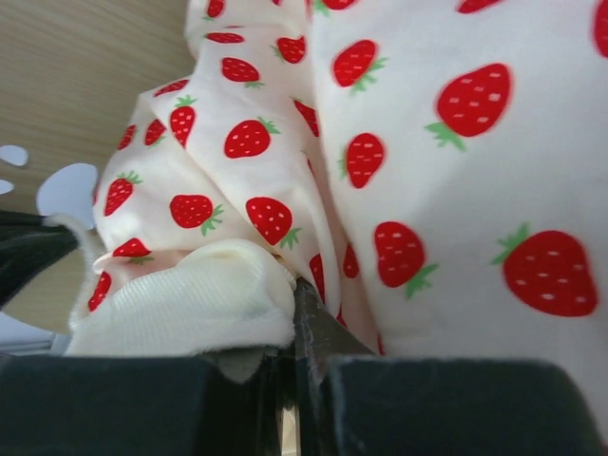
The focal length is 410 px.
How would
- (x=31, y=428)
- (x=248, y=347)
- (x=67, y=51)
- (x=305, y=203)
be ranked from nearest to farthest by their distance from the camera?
(x=31, y=428)
(x=248, y=347)
(x=305, y=203)
(x=67, y=51)

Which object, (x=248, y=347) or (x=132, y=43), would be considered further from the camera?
(x=132, y=43)

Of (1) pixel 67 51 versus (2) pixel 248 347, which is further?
(1) pixel 67 51

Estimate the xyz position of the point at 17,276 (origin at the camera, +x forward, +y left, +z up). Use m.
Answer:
(0.217, 0.156, -0.027)

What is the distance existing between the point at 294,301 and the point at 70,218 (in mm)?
187

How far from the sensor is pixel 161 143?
17.9 centimetres

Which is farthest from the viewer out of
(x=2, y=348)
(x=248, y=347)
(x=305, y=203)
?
(x=2, y=348)

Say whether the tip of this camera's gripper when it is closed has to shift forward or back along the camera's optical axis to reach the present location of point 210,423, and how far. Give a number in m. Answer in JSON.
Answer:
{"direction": "back", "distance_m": 0.116}

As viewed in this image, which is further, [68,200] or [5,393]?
[68,200]

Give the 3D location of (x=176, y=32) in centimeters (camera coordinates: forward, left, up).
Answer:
(27.8, 8.8, 13.3)

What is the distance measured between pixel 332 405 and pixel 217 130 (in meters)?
0.16

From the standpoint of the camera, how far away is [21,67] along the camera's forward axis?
0.23m

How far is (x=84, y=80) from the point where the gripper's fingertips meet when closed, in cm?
20.1

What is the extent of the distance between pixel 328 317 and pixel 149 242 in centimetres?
8.7

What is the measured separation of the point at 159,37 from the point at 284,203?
0.624 feet

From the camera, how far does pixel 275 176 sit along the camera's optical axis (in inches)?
6.28

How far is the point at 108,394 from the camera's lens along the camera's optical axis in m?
0.03

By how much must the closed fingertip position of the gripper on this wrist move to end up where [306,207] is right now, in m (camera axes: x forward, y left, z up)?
(0.007, -0.006, 0.028)

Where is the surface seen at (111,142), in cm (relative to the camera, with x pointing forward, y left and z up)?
(27.3, 13.0, 5.7)

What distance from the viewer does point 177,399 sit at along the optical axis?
1.22 inches

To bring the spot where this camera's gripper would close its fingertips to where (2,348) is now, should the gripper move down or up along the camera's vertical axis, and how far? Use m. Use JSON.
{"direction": "down", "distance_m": 0.193}

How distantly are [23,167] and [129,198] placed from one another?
13.1 cm

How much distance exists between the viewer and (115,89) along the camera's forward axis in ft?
0.87

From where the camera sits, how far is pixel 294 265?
0.475 feet

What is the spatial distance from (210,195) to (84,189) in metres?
0.15

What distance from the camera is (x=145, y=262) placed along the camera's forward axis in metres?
0.15

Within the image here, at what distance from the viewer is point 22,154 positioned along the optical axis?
242 mm
